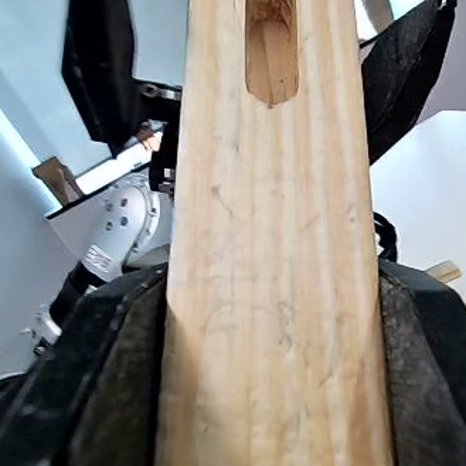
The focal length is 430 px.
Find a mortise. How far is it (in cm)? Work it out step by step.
Position in the image: (272, 40)
Endpoints: (245, 42), (296, 42)
Apparent size = 296 − 245 = 51 px
True size ≈ 1.3 cm
Depth = focal length × true size / apparent size = 430 × 1.3 / 51 = 11.0 cm
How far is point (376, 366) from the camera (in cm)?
7.7
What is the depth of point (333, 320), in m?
0.08
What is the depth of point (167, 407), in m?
0.07
